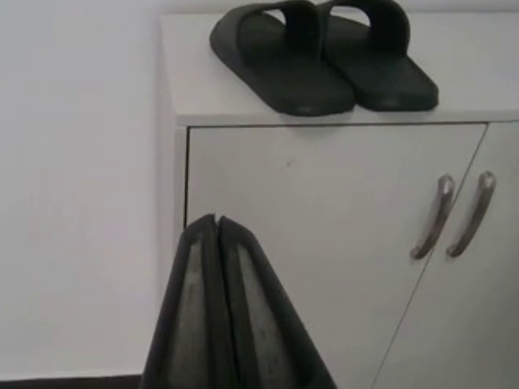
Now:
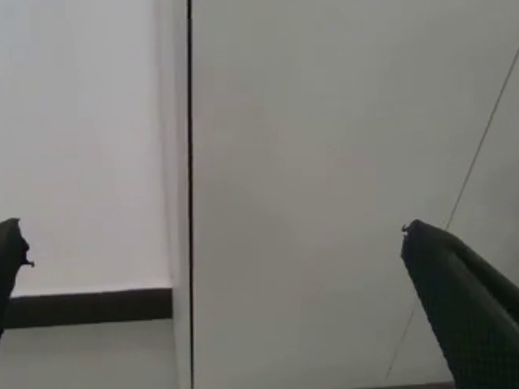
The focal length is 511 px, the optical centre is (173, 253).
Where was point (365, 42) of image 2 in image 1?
[306, 297]
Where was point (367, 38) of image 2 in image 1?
[307, 295]
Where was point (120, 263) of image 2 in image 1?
[118, 353]
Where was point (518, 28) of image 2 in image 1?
[410, 287]
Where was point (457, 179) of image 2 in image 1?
[374, 360]
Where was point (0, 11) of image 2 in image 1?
[34, 185]
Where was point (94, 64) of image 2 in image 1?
[106, 220]
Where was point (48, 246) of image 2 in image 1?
[60, 341]
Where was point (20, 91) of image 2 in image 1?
[46, 237]
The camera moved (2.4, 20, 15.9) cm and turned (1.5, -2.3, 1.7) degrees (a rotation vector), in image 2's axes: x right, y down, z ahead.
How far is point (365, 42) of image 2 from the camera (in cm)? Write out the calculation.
Match in image 1: (306, 297)
Lens distortion: small
Corrected for the turn = (306, 297) rotated by (-1.5, 2.3, -1.7) degrees = (330, 307)
Disparity in y = 307 - 42 = 265 px
Pixels from centre = 307 - 253 = 54 px
Depth = (focal length * move down - pixels from centre * move ahead) / disparity = (511 * 20 - 54 * 15.9) / 265 = (10220 - 858.6) / 265 = 9361.4 / 265 = 35.3 cm
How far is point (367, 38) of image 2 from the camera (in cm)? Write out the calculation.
Match in image 1: (307, 295)
Lens distortion: small
Corrected for the turn = (307, 295) rotated by (-1.5, 2.3, -1.7) degrees = (331, 305)
Disparity in y = 305 - 38 = 267 px
Pixels from centre = 305 - 253 = 52 px
Depth = (focal length * move down - pixels from centre * move ahead) / disparity = (511 * 20 - 52 * 15.9) / 267 = (10220 - 826.8) / 267 = 9393.2 / 267 = 35.2 cm
